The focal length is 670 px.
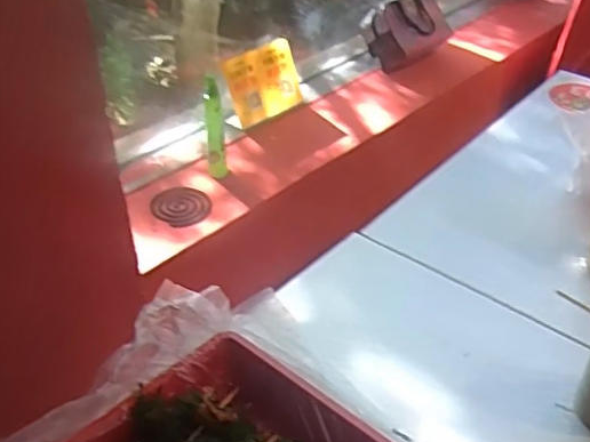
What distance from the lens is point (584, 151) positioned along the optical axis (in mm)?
820

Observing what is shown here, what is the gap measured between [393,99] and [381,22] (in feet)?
0.673

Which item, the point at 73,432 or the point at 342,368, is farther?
the point at 342,368

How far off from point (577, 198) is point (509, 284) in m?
0.192

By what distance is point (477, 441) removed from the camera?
57.6 centimetres

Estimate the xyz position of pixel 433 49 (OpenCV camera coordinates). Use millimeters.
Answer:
(351, -432, 1687)

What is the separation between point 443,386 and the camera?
614 mm

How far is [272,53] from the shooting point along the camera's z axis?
4.767ft

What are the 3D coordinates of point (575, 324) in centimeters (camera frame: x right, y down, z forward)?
(28.7, 10.6, 66.6)

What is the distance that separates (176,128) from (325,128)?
31.4 cm

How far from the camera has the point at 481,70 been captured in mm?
1726

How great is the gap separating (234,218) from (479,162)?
492 millimetres

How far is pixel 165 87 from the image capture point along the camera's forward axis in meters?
2.811

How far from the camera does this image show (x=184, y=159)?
53.02 inches

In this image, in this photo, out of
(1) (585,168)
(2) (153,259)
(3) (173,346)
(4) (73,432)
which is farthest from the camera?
(2) (153,259)

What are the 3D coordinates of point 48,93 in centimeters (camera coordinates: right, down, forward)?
(-26.1, -13.6, 73.5)

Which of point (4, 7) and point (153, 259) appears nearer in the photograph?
point (4, 7)

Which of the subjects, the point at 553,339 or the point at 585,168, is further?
the point at 585,168

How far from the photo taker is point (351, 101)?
1552 mm

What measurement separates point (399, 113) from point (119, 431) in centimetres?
113.5

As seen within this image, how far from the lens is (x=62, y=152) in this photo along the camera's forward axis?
76.9cm

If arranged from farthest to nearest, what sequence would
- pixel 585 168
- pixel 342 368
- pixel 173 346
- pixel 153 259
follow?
1. pixel 153 259
2. pixel 585 168
3. pixel 342 368
4. pixel 173 346

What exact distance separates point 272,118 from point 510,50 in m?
0.740
